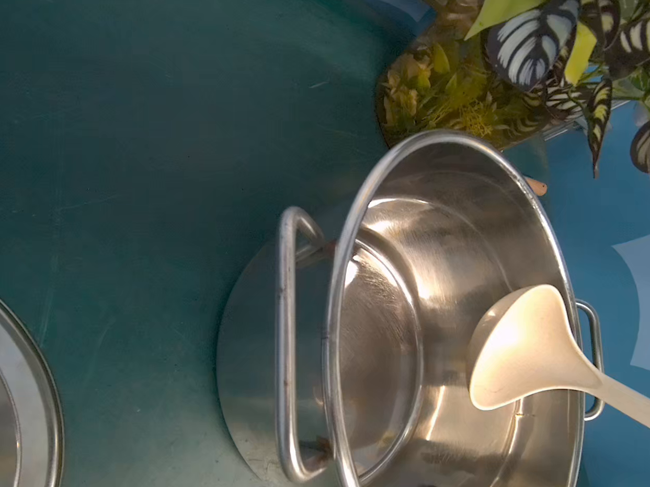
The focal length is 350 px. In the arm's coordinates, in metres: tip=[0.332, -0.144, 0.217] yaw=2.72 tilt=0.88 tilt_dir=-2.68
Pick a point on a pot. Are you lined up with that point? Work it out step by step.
Pot: at (323, 355)
Spot straight below the gripper: (289, 454)
Error right in the picture ≈ 0.019 m
Error up in the picture ≈ 0.031 m
Picture right, in the arm's axes = (cos(yaw), sin(yaw)) = (cos(2.72), sin(2.72)) = (-0.912, 0.409)
Picture up, in the arm's axes = (-sin(yaw), cos(yaw)) = (-0.409, -0.912)
Move = error right · picture right + error up · picture up = 0.019 · (-0.912, 0.409) + 0.031 · (-0.409, -0.912) = (-0.030, -0.021) m
Goal = tip + move = (0.332, -0.144) + (-0.030, -0.021) = (0.302, -0.165) m
Distance to move = √((-0.030)² + (-0.021)²) = 0.037 m
Lined up (within 0.02 m)? 0.037 ≥ 0.02, so no
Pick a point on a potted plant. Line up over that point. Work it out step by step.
Potted plant: at (564, 33)
Spot straight below the gripper: (289, 454)
Error right in the picture ≈ 0.166 m
Error up in the picture ≈ 0.217 m
Picture right, in the arm's axes = (cos(yaw), sin(yaw)) = (cos(2.72), sin(2.72)) = (-0.912, 0.409)
Picture up, in the arm's axes = (-sin(yaw), cos(yaw)) = (-0.409, -0.912)
Move = error right · picture right + error up · picture up = 0.166 · (-0.912, 0.409) + 0.217 · (-0.409, -0.912) = (-0.240, -0.130) m
Goal = tip + move = (0.332, -0.144) + (-0.240, -0.130) = (0.092, -0.274) m
Distance to move = √((-0.240)² + (-0.130)²) = 0.273 m
Lined up already (within 0.02 m)? 0.273 ≥ 0.02, so no
